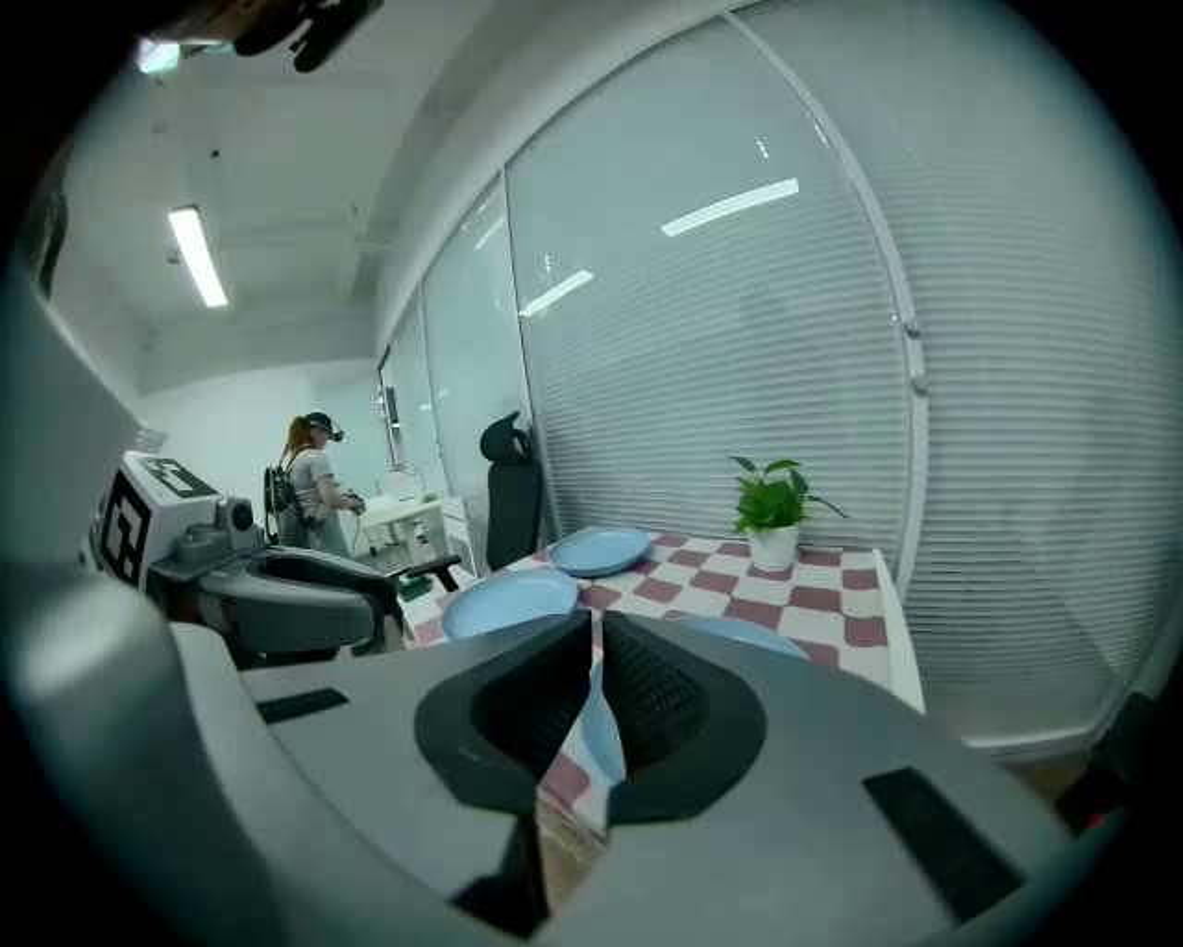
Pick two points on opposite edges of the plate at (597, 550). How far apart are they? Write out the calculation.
True size ≈ 24.0 cm
Edges: (551, 552), (646, 552)
Size in pixels = 646 - 551 = 95 px
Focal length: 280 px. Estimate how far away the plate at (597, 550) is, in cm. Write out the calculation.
Depth = focal length × true size / size in pixels = 280 × 24.0 / 95 = 70.7 cm
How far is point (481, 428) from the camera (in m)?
1.342
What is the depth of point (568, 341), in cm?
88.9
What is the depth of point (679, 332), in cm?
65.4
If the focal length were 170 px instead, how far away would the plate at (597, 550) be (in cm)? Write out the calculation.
Depth = focal length × true size / size in pixels = 170 × 24.0 / 95 = 42.9 cm
